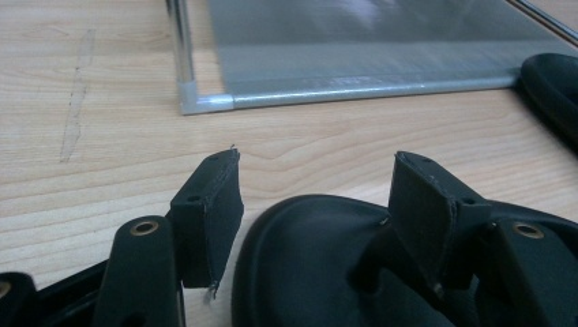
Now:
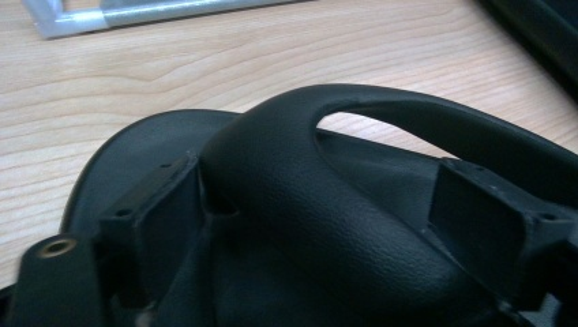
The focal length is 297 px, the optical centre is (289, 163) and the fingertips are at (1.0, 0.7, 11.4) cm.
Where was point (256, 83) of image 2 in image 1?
[359, 169]
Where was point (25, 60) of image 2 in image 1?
[167, 132]
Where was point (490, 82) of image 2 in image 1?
[552, 183]
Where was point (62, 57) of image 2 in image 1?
[195, 132]
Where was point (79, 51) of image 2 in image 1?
[209, 127]
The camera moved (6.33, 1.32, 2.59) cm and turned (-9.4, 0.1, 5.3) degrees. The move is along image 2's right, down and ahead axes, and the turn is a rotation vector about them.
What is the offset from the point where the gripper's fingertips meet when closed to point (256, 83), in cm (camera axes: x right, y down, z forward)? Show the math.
Match in image 1: (359, 169)
Lens distortion: small
With the camera's turn undone = (359, 169) rotated by (9.4, -0.1, -5.3) degrees = (357, 113)
Disparity in x = 357 - 256 = 101 px
Pixels from centre = 357 - 289 = 68 px
Depth = (focal length * move right - pixels from centre * move ahead) / disparity = (297 * 6.33 - 68 * 2.59) / 101 = (1880.01 - 176.12) / 101 = 1703.89 / 101 = 16.9 cm
Right of the camera = (x - centre x) * depth / focal length = (256 - 289) * 16.9 / 297 = -1.9 cm
Down from the camera = (y - centre y) * depth / focal length = (83 - 163) * 16.9 / 297 = -4.6 cm
From the fingertips = (right, down, depth) - fingertips = (-1.9, -4.6, 16.9) - (1.0, 0.7, 11.4) = (-2.9, -5.3, 5.5) cm
Is that point where the fingertips would close? no
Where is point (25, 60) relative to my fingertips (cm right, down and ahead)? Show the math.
Match in image 1: (167, 132)
Lens distortion: small
With the camera's turn undone = (167, 132) rotated by (9.4, -0.1, -5.3) degrees = (158, 93)
Disparity in x = 158 - 25 = 133 px
Pixels from centre = 158 - 289 = -131 px
Depth = (focal length * move right - pixels from centre * move ahead) / disparity = (297 * 6.33 - (-131) * 2.59) / 133 = (1880.01 - (-339.29)) / 133 = 2219.3 / 133 = 16.7 cm
Right of the camera: about -15.0 cm
Down from the camera: about -5.9 cm
From the fingertips = (right, down, depth) - fingertips = (-15.0, -5.9, 16.7) - (1.0, 0.7, 11.4) = (-16.0, -6.6, 5.3) cm
Is that point where the fingertips would close? no
